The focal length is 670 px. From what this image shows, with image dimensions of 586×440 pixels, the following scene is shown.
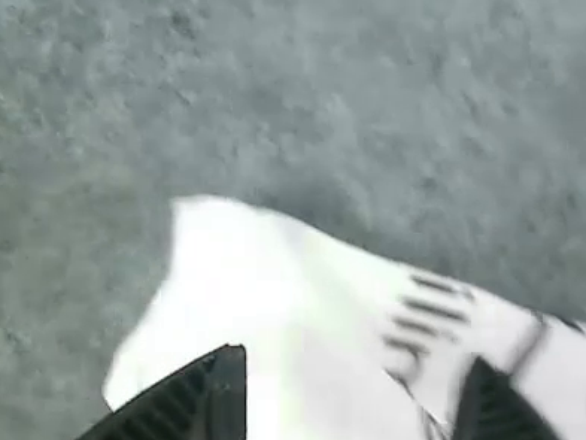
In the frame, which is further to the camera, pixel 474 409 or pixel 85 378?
pixel 85 378

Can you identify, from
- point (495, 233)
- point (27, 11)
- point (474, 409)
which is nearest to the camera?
point (474, 409)

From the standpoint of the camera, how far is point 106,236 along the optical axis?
17.7 centimetres

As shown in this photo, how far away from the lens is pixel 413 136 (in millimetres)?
185

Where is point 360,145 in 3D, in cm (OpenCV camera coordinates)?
(1.8, -2.0, 18.3)

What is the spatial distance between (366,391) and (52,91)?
0.369ft

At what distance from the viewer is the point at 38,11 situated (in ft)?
0.557

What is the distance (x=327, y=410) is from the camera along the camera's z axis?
178 mm

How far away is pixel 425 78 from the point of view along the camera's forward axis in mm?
184

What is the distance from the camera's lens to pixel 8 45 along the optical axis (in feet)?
0.557

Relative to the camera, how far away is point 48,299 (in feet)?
0.578

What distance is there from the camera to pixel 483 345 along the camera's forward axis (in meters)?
0.189

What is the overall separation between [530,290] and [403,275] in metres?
0.038

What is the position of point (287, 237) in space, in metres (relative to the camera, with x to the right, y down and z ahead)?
(-0.002, 0.005, 0.182)

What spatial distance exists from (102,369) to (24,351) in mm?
20

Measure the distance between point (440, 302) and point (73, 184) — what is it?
10.4cm

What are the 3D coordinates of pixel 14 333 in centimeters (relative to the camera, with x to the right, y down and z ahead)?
(-7.3, 3.0, 17.6)

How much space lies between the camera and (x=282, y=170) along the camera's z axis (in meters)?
0.181

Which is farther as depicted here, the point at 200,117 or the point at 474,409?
the point at 200,117

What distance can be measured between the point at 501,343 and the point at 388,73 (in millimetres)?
83

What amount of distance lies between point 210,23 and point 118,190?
0.049 meters

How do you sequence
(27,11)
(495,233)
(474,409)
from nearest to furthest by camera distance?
(474,409), (27,11), (495,233)
